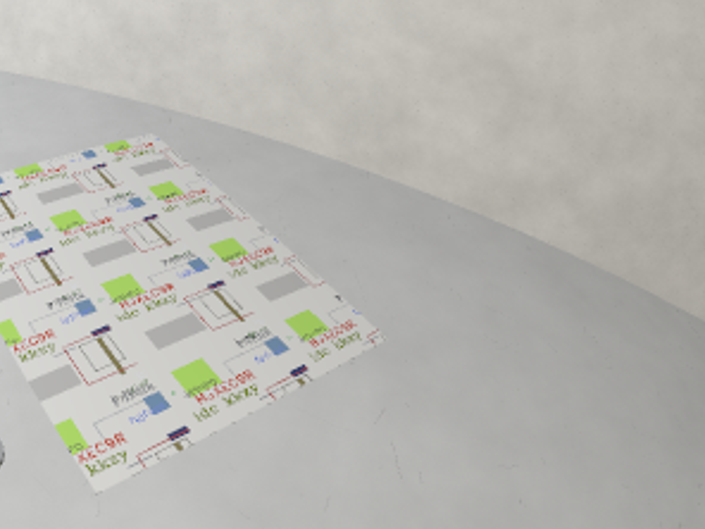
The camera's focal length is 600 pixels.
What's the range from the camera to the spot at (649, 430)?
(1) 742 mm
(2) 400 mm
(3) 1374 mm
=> (2)
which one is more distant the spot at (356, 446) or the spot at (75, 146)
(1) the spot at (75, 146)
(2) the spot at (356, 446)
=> (1)
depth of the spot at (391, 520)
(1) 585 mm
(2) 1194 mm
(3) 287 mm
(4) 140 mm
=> (3)
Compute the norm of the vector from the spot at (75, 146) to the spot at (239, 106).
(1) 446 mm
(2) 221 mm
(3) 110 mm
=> (2)
